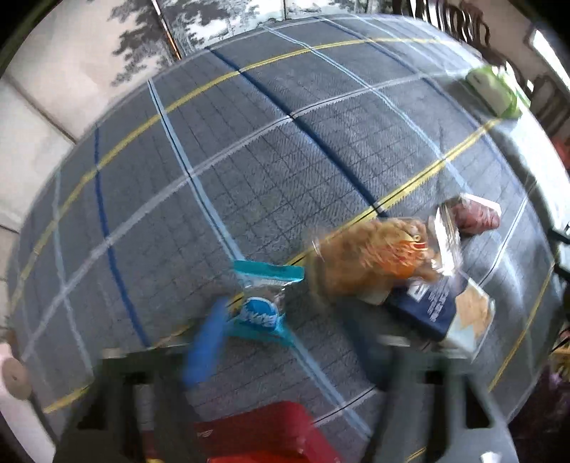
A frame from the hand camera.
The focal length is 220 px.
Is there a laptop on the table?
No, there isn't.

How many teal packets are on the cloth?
There is one teal packet on the cloth.

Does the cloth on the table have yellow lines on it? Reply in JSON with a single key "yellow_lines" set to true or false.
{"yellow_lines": true}

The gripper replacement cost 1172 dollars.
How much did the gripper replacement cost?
The gripper replacement cost 1172 dollars.

Depth reading at the checked tablecloth located at (249, 160)? (in m)
Estimated at 0.168 metres.

